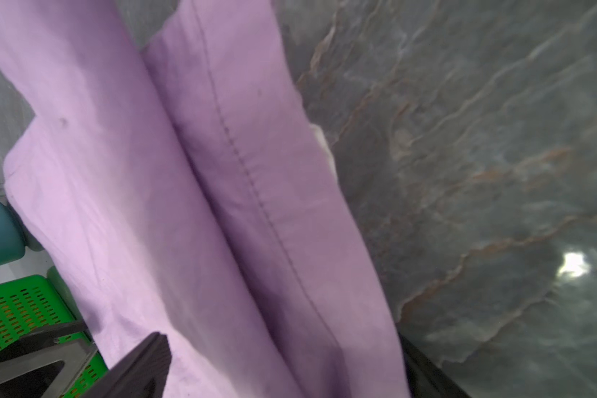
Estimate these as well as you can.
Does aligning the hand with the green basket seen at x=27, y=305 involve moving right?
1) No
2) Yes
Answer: 1)
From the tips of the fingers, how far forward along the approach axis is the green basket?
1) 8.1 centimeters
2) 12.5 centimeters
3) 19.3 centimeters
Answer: 3)
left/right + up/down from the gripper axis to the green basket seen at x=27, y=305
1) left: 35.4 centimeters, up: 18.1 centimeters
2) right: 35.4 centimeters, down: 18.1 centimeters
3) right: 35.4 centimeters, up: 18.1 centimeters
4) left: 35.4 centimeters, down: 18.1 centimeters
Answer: 4)
